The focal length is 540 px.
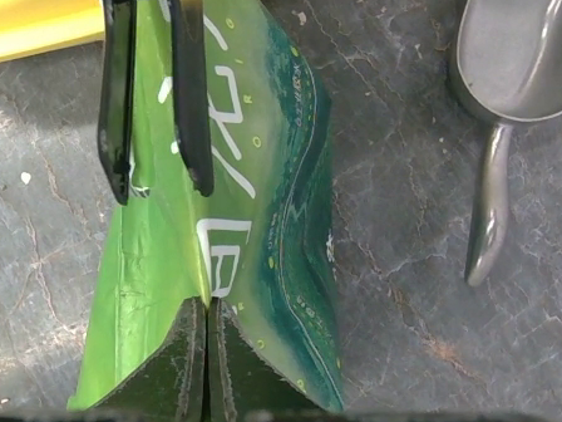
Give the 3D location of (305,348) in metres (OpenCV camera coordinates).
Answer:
(0.008, 0.050, 0.196)

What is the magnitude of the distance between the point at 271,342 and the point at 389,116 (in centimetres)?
22.3

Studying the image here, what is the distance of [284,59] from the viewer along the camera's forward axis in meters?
0.21

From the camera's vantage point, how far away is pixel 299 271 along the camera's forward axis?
22.5cm

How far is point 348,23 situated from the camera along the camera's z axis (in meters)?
0.36

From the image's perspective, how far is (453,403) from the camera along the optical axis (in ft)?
1.19

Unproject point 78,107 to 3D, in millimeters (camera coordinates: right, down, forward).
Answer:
(-131, -67, 339)

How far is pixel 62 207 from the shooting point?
0.34m

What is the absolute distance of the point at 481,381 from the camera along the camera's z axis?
364 millimetres

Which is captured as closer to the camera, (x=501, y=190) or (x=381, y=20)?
(x=501, y=190)

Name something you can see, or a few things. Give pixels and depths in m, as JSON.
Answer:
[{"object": "green bag", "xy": [275, 261], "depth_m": 0.197}]

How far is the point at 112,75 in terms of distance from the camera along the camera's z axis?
109mm

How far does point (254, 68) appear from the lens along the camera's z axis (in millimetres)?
189

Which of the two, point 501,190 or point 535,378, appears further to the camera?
point 535,378

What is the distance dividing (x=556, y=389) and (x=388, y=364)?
0.11 metres

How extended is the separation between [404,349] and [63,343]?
0.734 ft

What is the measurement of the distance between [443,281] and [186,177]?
0.861ft

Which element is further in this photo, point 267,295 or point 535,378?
point 535,378
